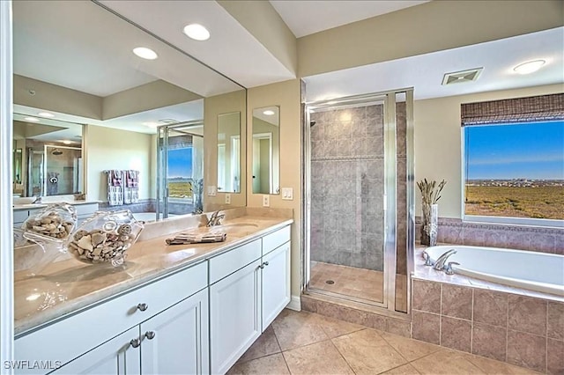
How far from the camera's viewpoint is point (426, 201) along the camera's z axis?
3023 mm

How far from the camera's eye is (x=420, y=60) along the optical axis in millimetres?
2043

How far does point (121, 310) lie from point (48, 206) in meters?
0.64

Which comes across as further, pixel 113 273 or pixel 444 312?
pixel 444 312

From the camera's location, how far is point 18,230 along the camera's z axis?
3.37 ft

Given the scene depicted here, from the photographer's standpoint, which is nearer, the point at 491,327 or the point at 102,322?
the point at 102,322

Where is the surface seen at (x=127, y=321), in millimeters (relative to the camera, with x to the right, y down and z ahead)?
(-576, 500, 946)

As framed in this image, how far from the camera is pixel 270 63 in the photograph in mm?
2107

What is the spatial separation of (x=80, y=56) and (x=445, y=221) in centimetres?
370

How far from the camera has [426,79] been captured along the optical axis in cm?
247

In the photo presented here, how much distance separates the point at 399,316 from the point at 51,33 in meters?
2.93

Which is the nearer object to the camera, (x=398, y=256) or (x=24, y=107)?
(x=24, y=107)

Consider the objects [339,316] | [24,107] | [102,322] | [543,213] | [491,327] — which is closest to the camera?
[102,322]

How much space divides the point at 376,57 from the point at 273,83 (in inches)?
38.3

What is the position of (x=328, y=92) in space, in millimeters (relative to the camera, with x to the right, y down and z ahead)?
(511, -1047, 2809)

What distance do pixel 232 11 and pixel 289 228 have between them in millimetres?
1737

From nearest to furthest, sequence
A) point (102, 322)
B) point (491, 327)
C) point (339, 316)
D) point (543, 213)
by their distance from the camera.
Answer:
point (102, 322) < point (491, 327) < point (339, 316) < point (543, 213)

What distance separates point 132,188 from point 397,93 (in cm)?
226

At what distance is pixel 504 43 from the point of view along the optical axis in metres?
1.80

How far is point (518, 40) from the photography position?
5.80 feet

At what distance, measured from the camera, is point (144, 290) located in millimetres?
1012

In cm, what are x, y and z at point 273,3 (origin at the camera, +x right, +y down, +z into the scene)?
(-6, -142, 196)

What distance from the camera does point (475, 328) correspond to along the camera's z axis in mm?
1857
